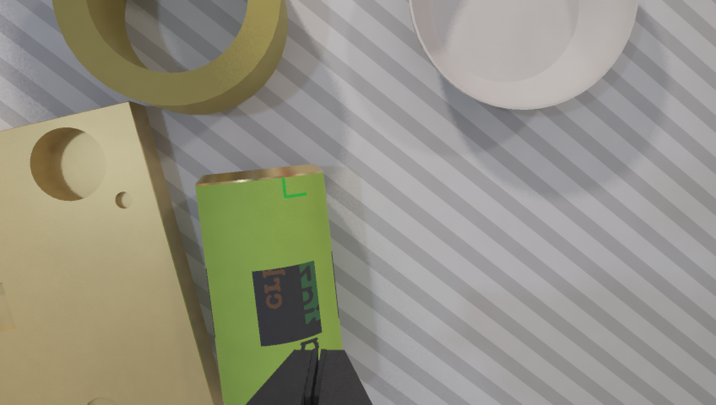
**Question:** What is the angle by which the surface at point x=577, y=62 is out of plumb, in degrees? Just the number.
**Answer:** 42

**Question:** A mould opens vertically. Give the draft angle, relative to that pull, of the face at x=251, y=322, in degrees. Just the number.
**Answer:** 75

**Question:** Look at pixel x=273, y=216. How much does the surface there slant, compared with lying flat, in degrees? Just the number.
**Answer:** 12

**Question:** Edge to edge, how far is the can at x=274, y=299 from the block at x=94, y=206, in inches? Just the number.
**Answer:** 0.4

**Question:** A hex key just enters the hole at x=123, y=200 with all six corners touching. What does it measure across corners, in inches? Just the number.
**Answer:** 0.4

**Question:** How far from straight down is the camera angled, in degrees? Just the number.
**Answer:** 6

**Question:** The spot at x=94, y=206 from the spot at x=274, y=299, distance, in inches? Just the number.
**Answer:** 4.5

